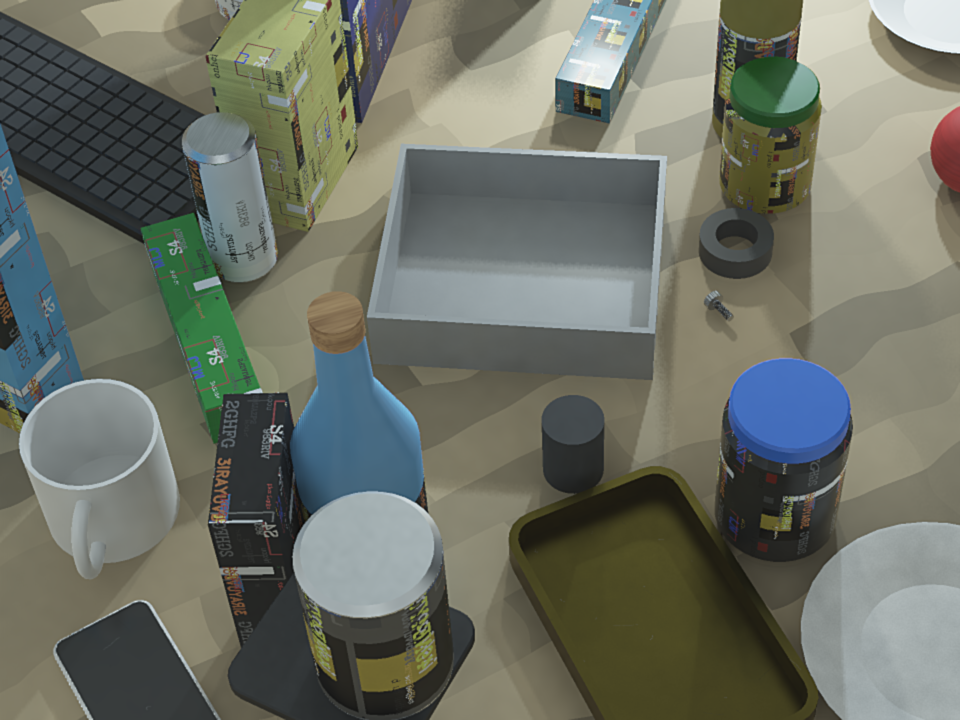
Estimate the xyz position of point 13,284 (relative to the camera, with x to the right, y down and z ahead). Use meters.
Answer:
(-0.308, -0.050, 1.240)

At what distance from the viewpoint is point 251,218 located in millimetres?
1382

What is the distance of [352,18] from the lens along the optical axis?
1463 millimetres

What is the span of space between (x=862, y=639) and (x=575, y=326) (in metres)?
0.294

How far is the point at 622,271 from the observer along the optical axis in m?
1.419

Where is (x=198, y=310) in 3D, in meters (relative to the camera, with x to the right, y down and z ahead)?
(-0.204, -0.036, 1.364)

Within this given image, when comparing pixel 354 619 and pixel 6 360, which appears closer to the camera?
pixel 354 619

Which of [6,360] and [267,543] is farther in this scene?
[6,360]

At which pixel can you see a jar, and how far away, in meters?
[770, 135], 1.386 meters

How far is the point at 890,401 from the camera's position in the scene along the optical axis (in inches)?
52.49

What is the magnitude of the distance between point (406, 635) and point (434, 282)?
0.535 m

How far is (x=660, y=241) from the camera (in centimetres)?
137.1

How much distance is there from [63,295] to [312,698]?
545mm

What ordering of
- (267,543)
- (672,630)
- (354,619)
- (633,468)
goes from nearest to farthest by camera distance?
(354,619)
(267,543)
(672,630)
(633,468)

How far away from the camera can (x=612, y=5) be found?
1.564 m

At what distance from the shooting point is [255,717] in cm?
119.4

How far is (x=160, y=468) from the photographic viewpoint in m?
1.248

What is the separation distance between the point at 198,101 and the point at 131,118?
0.207ft
